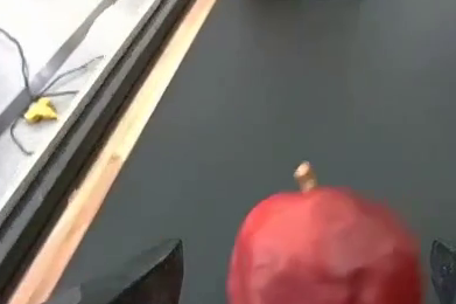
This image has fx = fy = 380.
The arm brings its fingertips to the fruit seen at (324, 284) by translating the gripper 0.004 meters right, 0.008 meters down and 0.004 meters back.
